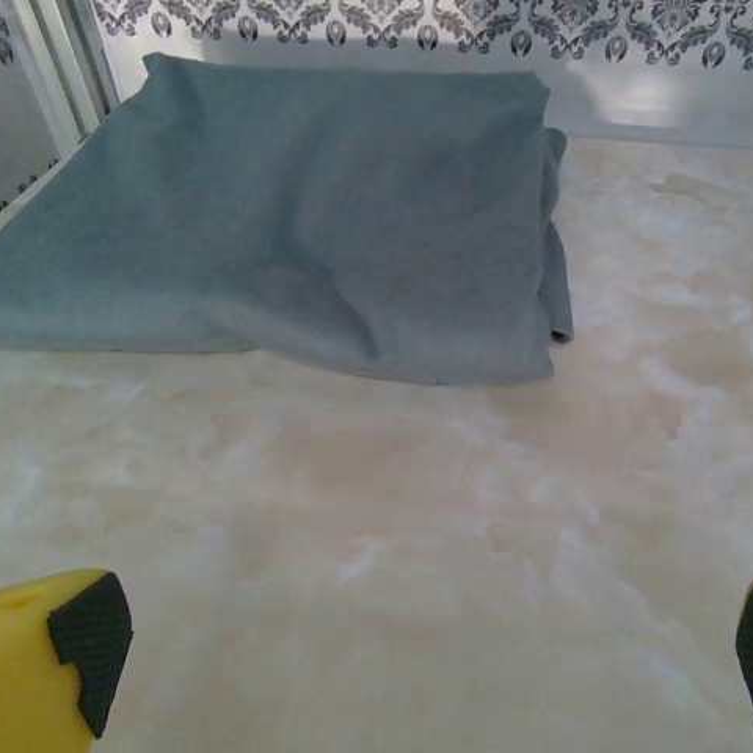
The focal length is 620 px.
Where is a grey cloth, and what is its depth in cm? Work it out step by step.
Location: (347, 220)
Edge pixels: (28, 205), (556, 232)
Span in the image = √((556 - 28)² + (232 - 205)²) = 529 px
True span ≈ 22.3 cm
Depth = focal length · true span / span in the image = 620 · 22.3 / 529 = 26.1 cm
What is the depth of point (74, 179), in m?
0.27
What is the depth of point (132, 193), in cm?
26.5
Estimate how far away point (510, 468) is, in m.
0.21
